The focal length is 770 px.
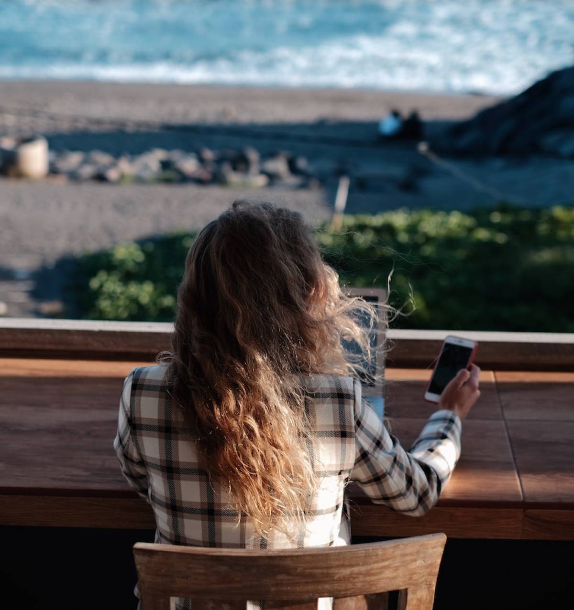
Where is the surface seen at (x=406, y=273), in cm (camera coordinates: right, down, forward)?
(99, -26, 642)

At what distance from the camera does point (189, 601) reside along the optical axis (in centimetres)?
136

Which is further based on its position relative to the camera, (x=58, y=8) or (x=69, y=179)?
(x=58, y=8)

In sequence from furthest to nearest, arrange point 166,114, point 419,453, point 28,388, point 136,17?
point 136,17 > point 166,114 > point 28,388 > point 419,453

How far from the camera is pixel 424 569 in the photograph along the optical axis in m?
1.10

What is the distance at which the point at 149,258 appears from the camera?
7.38 m

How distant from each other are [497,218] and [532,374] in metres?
5.92

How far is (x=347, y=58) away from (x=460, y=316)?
68.5 feet

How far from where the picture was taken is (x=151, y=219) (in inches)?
366

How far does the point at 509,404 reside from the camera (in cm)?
195

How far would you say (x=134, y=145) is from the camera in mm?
13328

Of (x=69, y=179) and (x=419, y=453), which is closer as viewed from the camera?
(x=419, y=453)

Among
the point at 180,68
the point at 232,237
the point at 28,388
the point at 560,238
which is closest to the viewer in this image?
the point at 232,237

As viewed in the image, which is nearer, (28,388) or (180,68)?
(28,388)

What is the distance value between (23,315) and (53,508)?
4.99 meters

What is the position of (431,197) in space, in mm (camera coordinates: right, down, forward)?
(1886, -1397, 10086)

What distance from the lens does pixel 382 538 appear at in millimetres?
2125

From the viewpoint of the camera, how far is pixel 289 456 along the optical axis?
1296 mm

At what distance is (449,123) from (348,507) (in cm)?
1449

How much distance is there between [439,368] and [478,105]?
1596 cm

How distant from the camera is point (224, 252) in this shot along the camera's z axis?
128 cm

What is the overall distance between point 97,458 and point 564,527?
1.01 metres

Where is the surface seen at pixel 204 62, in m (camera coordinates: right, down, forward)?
(-2.65, -7.75, 24.67)
